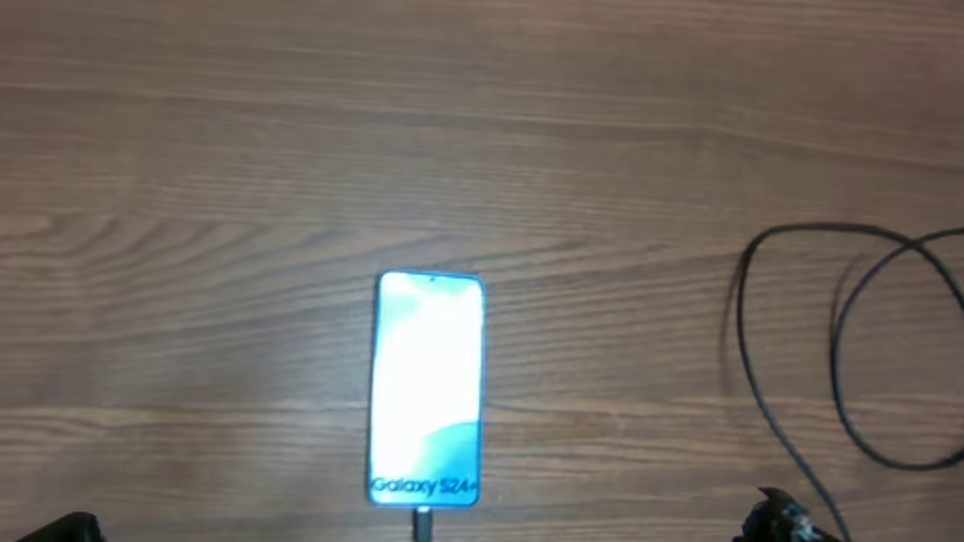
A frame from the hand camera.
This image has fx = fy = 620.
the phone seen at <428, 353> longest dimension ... 15.8cm
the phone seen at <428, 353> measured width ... 7.5cm
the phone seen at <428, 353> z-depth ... 42.0cm
